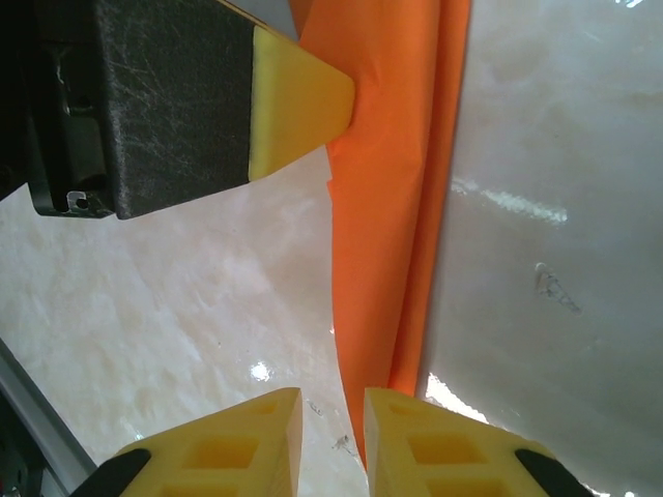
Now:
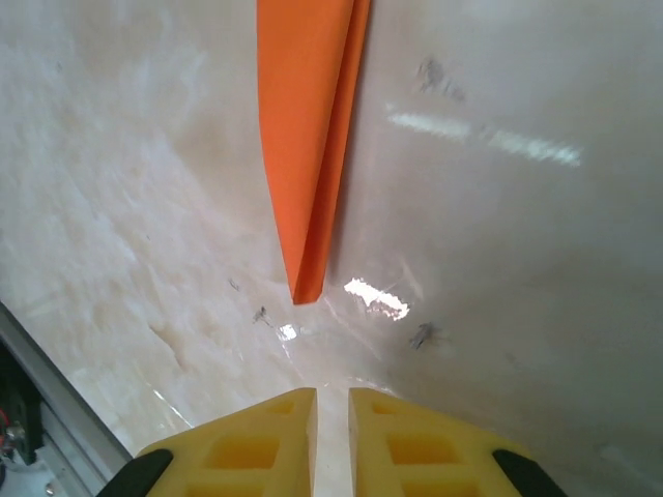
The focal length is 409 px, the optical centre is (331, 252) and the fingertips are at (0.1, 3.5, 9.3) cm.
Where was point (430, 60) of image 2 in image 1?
[549, 274]
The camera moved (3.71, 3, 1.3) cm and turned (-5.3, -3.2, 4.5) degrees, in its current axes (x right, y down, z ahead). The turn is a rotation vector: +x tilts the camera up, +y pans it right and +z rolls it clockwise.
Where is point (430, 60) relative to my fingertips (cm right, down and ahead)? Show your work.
In image 1: (549, 274)
Lens distortion: small
Corrected for the turn = (549, 274) rotated by (5.3, 3.2, -4.5) degrees = (579, 218)
Parallax in y = 218 − 60 = 158 px
Pixels from centre = 218 − 252 = -34 px
Depth = (focal length × move down − pixels from centre × move ahead) / parallax = (409 × 3 − (-34) × 1.3) / 158 = (1227 − (-44.2)) / 158 = 1271.2 / 158 = 8.0 cm
Right of the camera = (x − centre x) × depth / focal length = (430 − 331) × 8.0 / 409 = 1.9 cm
Down from the camera = (y − centre y) × depth / focal length = (60 − 252) × 8.0 / 409 = -3.8 cm
Offset = (right, down, depth) − fingertips = (1.9, -3.8, 8.0) − (0.1, 3.5, 9.3) = (1.8, -7.3, -1.3) cm
Between the fingers? no
